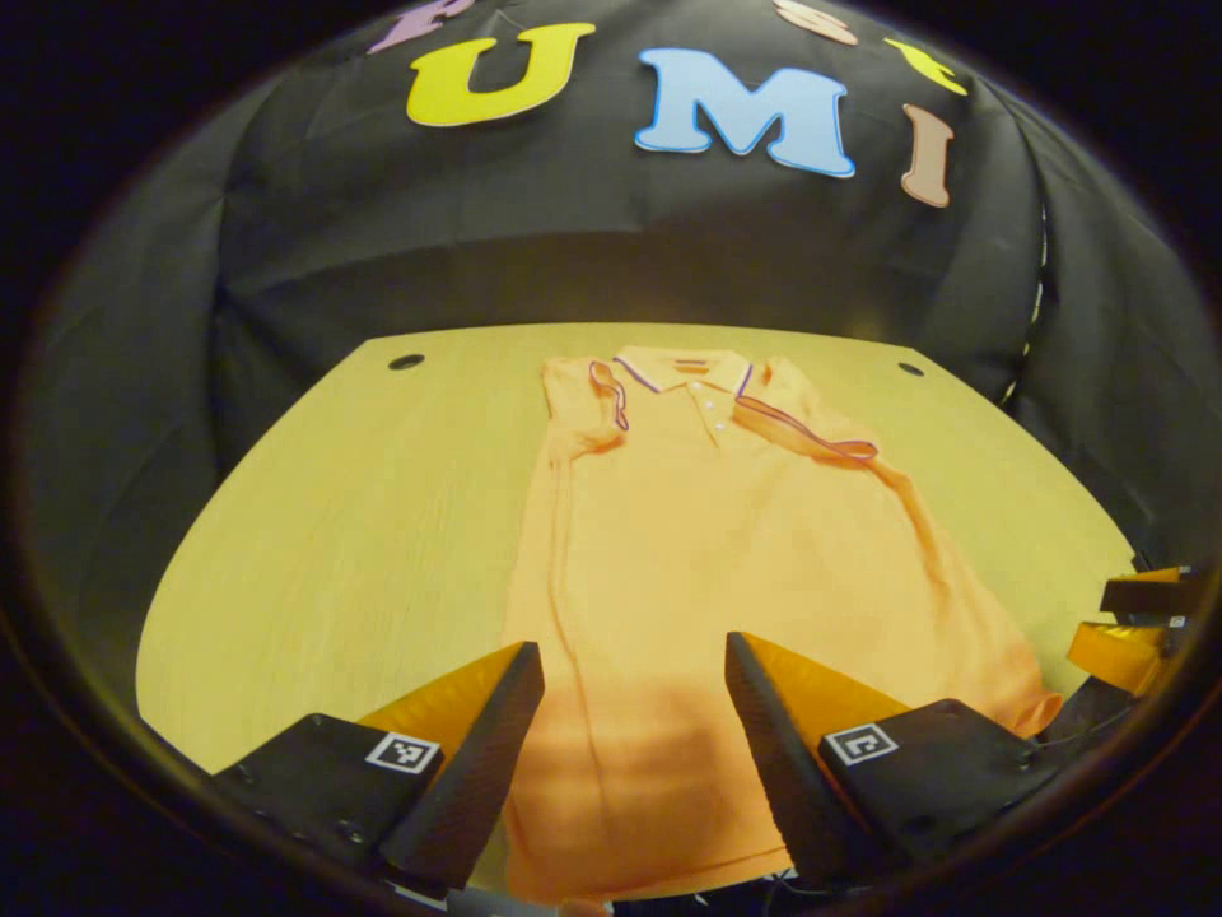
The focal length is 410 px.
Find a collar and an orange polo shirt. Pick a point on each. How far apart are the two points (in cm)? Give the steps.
Collar: pixel (654, 364), depth ≈ 51.2 cm
Orange polo shirt: pixel (722, 520), depth ≈ 29.4 cm
Difference across the image ≈ 20.0 cm
Depth difference = 51.2 − 29.4 = 21.8 cm
Total distance = √(difference across the image² + depth difference²) = √(20.0² + 21.8²) = 29.6 cm
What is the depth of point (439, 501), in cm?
30.0
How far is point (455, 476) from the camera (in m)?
0.326
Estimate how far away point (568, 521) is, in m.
0.287
